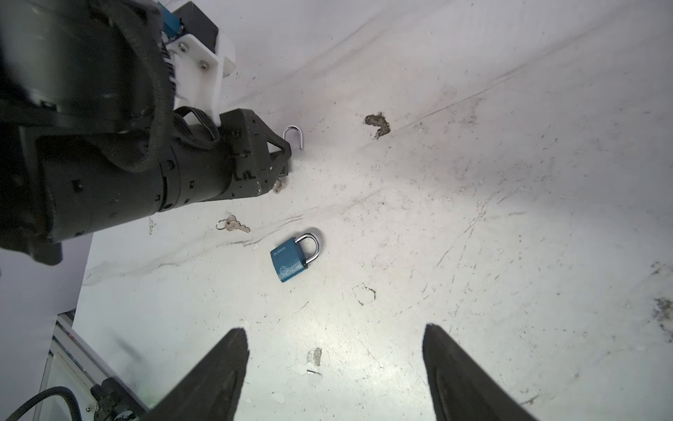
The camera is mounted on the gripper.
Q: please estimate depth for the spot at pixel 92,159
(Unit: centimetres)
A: 11.2 cm
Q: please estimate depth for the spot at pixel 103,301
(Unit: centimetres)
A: 43.0 cm
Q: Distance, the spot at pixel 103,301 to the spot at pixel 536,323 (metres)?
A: 0.635 m
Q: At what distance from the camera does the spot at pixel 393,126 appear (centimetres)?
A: 24.9 cm
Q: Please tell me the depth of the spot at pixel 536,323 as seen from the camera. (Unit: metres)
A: 0.189 m
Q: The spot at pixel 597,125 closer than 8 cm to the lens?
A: no
